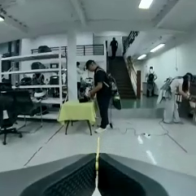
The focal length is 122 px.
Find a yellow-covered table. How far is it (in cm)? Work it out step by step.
Pixel: (76, 111)
Edges: (58, 116), (95, 117)
Size in the image = √((95 - 58)² + (117 - 116)²) = 37 px
Actual size ≈ 77.0 cm
Distance from the camera = focal length · actual size / size in the image = 122 · 77.0 / 37 = 253.9 cm
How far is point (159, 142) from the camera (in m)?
2.134
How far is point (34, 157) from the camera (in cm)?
165.8
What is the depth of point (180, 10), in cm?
240.5
